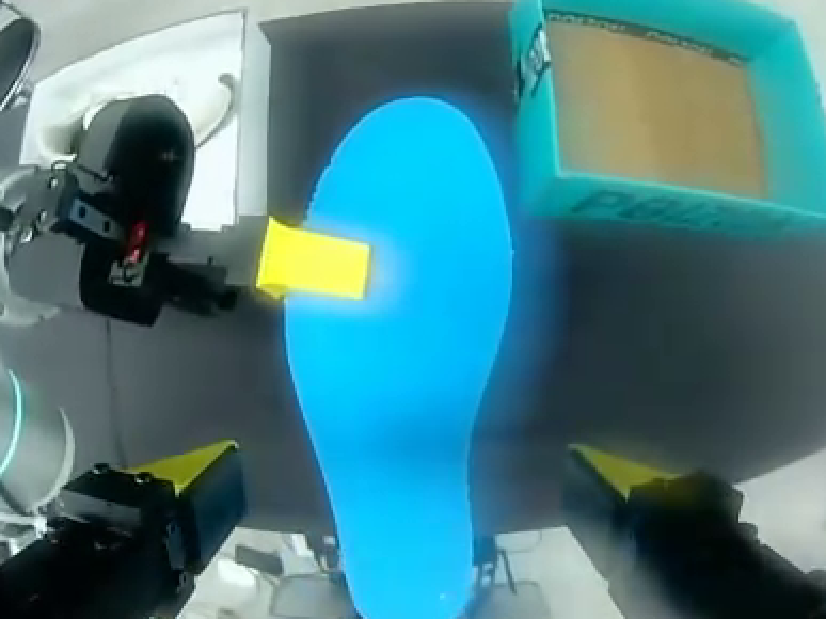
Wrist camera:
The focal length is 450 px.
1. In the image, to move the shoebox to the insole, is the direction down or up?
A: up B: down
B: down
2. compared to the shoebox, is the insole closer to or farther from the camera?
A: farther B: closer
B: closer
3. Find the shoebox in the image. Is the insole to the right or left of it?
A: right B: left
B: left
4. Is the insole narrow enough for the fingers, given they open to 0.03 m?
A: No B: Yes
A: No
